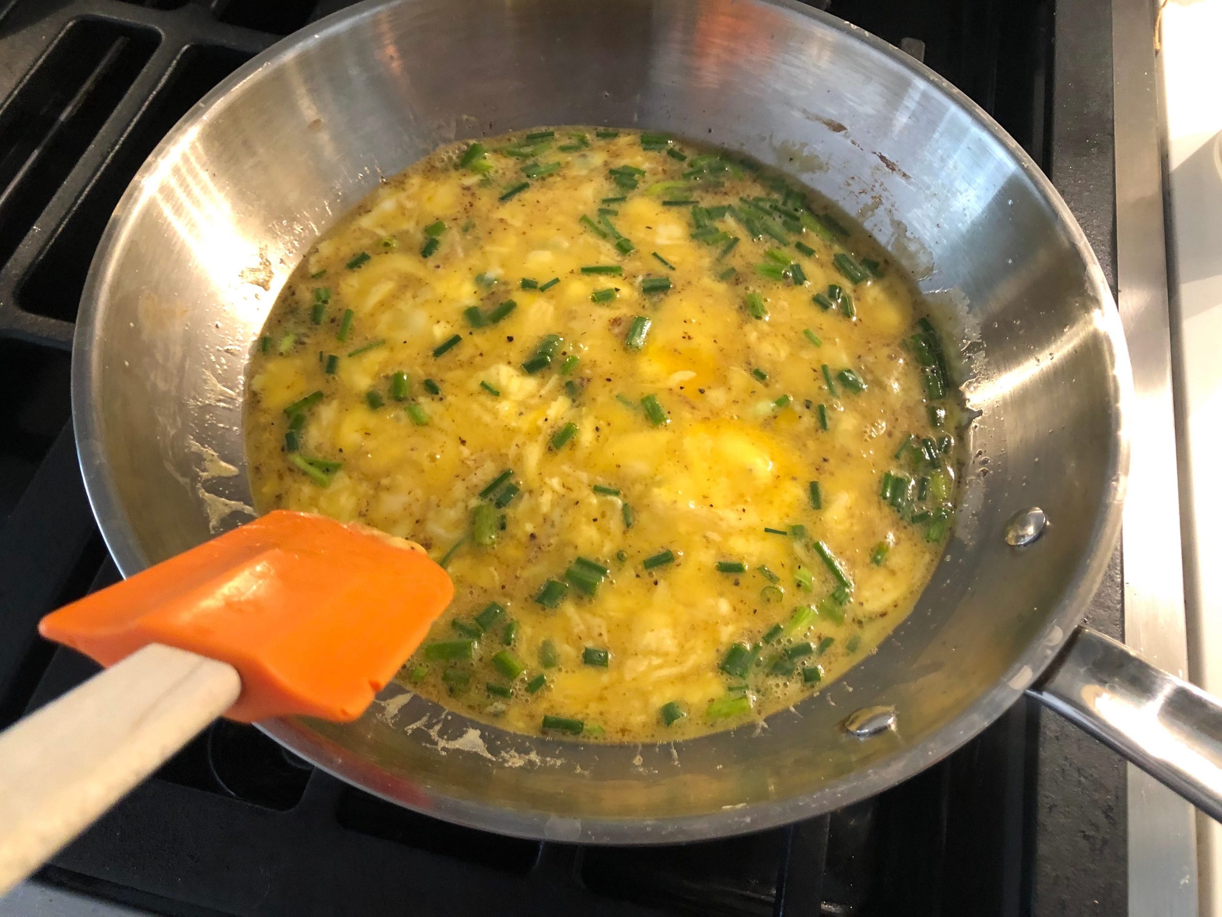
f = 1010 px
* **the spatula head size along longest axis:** 8.8 cm
